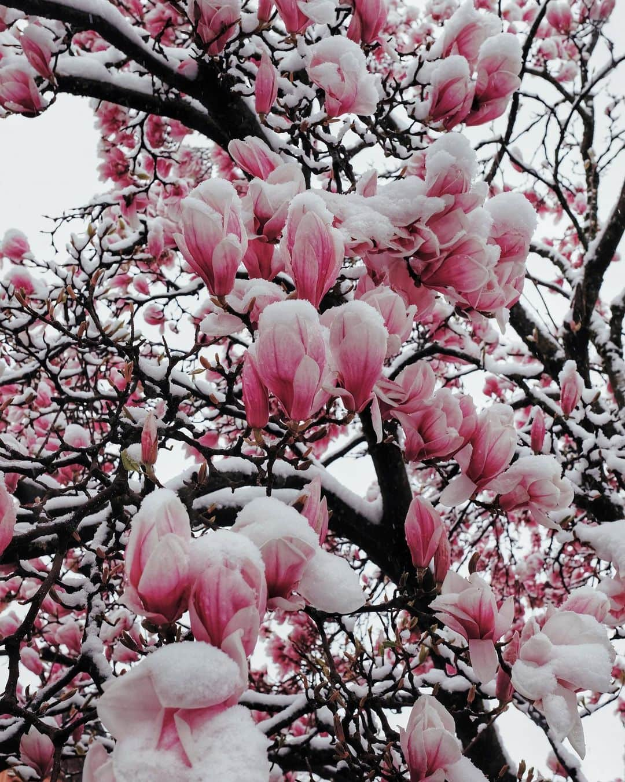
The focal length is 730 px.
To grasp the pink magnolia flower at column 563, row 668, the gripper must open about 2.8 inches.
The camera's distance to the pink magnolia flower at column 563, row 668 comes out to 20.9 inches.
